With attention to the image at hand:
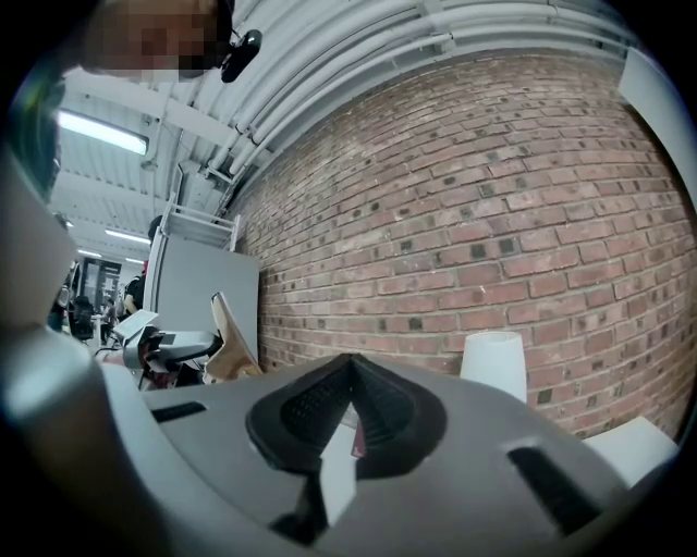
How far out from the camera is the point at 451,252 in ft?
1.36

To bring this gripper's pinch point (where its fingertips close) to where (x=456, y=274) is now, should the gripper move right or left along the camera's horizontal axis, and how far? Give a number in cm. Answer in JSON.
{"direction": "right", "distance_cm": 29.0}

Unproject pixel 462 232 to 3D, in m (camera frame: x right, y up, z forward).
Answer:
(0.309, 0.118, 0.402)

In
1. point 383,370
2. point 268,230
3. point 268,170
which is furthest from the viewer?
point 268,170

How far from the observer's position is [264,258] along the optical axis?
0.99 metres

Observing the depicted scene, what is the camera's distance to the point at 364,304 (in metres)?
0.54

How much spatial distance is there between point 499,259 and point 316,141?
116.8 centimetres

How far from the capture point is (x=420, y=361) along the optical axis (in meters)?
0.41

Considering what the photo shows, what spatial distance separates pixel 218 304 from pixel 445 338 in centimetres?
48.8

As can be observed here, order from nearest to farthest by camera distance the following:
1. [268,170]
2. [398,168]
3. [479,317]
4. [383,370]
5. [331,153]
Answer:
1. [383,370]
2. [479,317]
3. [398,168]
4. [331,153]
5. [268,170]

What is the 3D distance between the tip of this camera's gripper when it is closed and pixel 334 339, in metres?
0.52

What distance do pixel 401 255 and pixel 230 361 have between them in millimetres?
483

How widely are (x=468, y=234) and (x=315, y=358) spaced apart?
2.295ft

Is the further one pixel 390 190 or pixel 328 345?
pixel 328 345

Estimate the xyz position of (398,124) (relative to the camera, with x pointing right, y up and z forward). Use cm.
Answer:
(20.6, 66.1, 56.3)

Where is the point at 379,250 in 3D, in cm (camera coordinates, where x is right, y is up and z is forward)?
(9.4, 7.9, 54.0)

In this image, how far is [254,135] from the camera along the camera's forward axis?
0.95 meters

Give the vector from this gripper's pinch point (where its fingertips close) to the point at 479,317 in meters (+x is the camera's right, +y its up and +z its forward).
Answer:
(0.334, -0.056, 0.244)

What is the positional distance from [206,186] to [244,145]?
0.83 metres

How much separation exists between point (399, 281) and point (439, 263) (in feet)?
0.42

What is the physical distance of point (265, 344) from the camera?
2.817 ft

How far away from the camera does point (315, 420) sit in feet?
0.22

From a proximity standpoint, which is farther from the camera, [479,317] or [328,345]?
[328,345]

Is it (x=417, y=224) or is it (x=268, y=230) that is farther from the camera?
(x=268, y=230)

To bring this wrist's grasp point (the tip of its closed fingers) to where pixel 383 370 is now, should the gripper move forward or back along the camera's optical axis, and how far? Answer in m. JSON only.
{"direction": "back", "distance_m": 0.024}

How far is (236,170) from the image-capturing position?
122.7 cm

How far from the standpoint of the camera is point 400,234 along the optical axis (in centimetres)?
50.7
